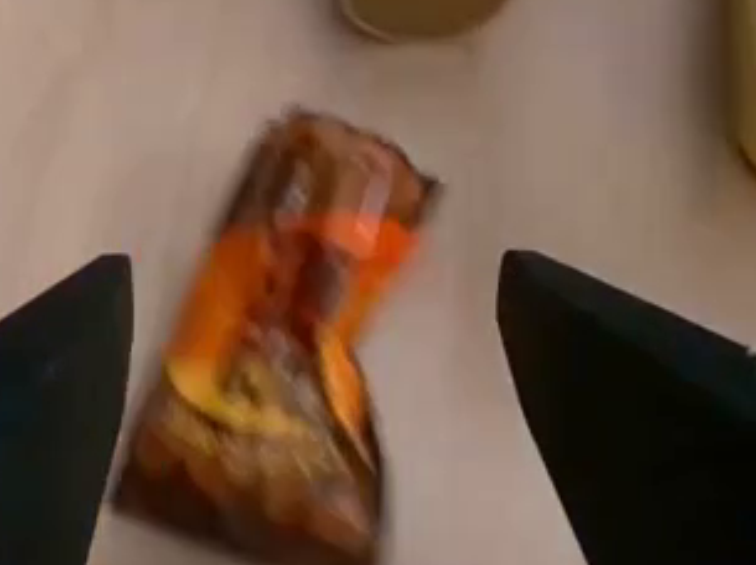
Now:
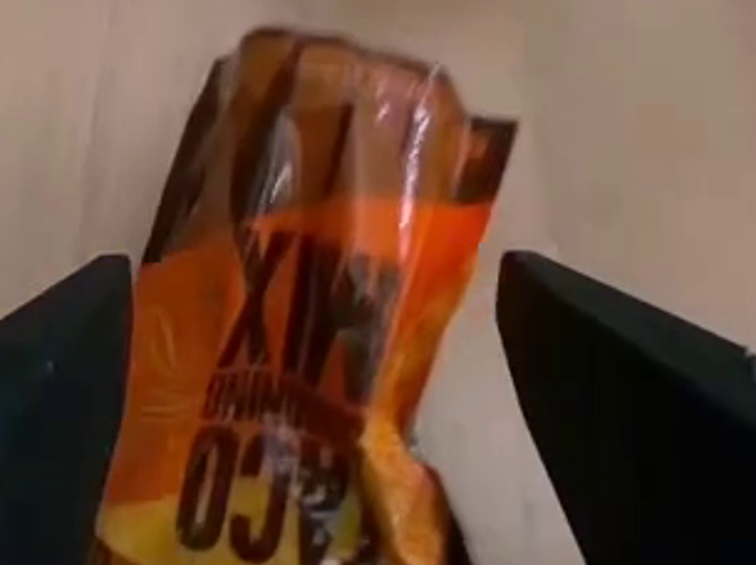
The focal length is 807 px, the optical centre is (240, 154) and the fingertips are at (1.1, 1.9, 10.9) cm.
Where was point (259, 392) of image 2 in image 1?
[269, 316]
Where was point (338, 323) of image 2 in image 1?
[322, 283]
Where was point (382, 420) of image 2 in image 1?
[337, 341]
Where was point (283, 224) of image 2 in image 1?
[295, 224]
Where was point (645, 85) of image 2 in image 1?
[547, 165]
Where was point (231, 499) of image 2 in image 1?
[248, 373]
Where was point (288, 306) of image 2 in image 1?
[290, 270]
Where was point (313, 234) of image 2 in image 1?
[311, 231]
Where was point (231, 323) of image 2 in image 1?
[257, 276]
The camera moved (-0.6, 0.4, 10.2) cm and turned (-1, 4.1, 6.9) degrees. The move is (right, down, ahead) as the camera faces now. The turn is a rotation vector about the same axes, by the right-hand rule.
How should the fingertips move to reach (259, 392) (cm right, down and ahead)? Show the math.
Match in image 1: (269, 316)
Lens distortion: small
With the camera's turn undone = (269, 316) rotated by (1, -4.1, -6.9) degrees = (230, 300)
Disparity in y = 300 - 392 = -92 px
Pixels from centre = 300 - 154 = 146 px
Depth = (focal length × move down - pixels from centre × move ahead) / disparity = (807 × 0.4 - 146 × 10.2) / (-92) = (322.8 - 1489.2) / (-92) = -1166.4 / (-92) = 12.7 cm
Right of the camera = (x - centre x) × depth / focal length = (259 - 240) × 12.7 / 807 = 0.3 cm
Down from the camera = (y - centre y) × depth / focal length = (392 - 154) × 12.7 / 807 = 3.7 cm
From the fingertips = (right, down, depth) - fingertips = (0.3, 3.7, 12.7) - (1.1, 1.9, 10.9) = (-0.8, 1.8, 1.8) cm
Would the fingertips close on that exact spot? no
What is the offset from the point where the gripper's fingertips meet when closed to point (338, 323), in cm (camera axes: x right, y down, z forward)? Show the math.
Match in image 1: (322, 283)
Lens distortion: small
With the camera's turn undone = (322, 283) rotated by (1, -4.1, -6.9) degrees = (278, 261)
Disparity in y = 261 - 323 = -62 px
Pixels from centre = 261 - 154 = 107 px
Depth = (focal length × move down - pixels from centre × move ahead) / disparity = (807 × 0.4 - 107 × 10.2) / (-62) = (322.8 - 1091.4) / (-62) = -768.6 / (-62) = 12.4 cm
Right of the camera = (x - centre x) × depth / focal length = (338 - 240) × 12.4 / 807 = 1.5 cm
Down from the camera = (y - centre y) × depth / focal length = (323 - 154) × 12.4 / 807 = 2.6 cm
From the fingertips = (right, down, depth) - fingertips = (1.5, 2.6, 12.4) - (1.1, 1.9, 10.9) = (0.4, 0.7, 1.5) cm
Would the fingertips close on that exact spot? maybe
